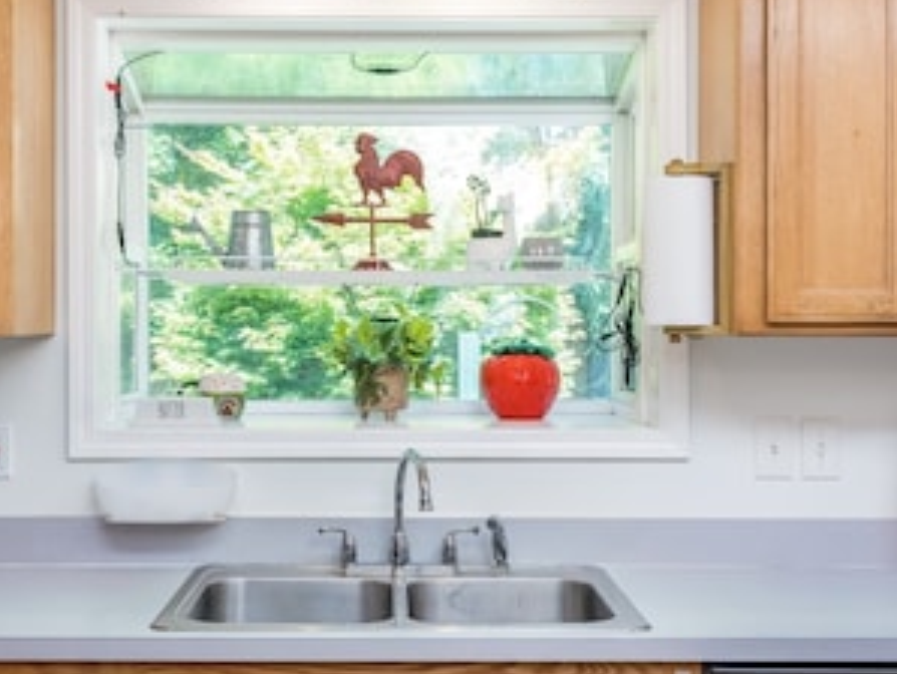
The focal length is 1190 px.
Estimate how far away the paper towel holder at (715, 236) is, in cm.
223.8
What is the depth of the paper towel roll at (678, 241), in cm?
224.4
